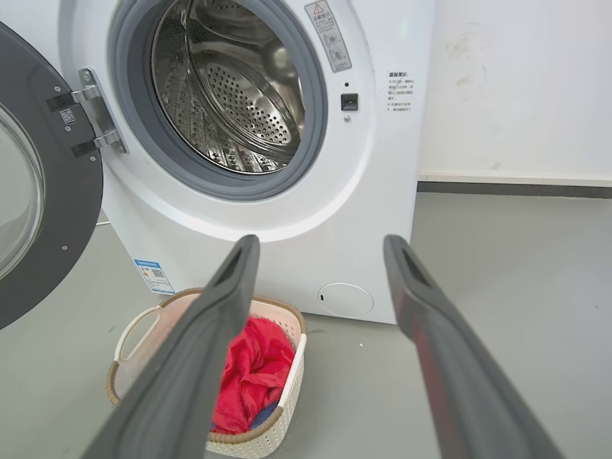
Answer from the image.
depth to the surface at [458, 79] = 0.86 meters
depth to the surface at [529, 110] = 0.86 meters
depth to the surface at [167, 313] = 0.61 meters
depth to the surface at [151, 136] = 0.53 meters
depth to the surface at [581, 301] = 0.67 meters
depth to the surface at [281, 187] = 0.52 meters
